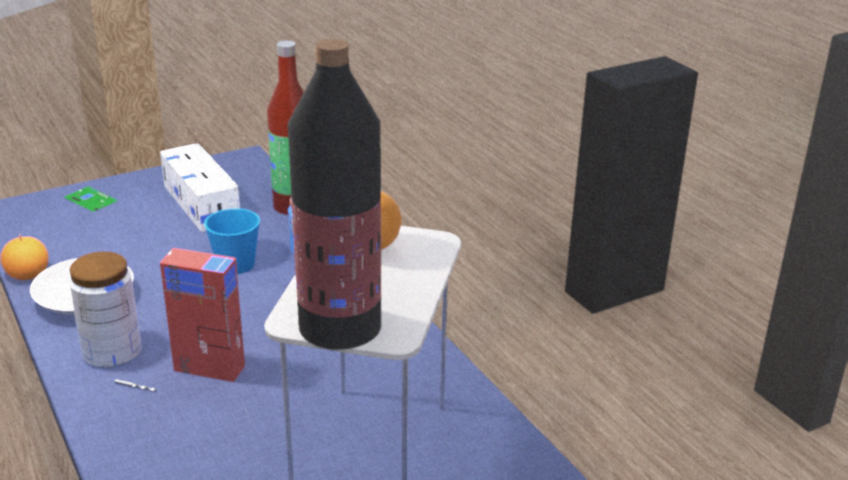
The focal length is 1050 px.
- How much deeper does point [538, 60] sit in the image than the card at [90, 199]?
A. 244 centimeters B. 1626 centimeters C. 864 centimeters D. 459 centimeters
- A
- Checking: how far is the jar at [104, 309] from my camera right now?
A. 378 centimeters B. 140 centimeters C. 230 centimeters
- B
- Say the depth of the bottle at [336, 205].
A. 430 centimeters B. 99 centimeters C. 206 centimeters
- B
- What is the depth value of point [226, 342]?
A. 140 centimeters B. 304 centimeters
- A
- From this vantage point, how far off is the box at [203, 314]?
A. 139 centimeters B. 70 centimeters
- A
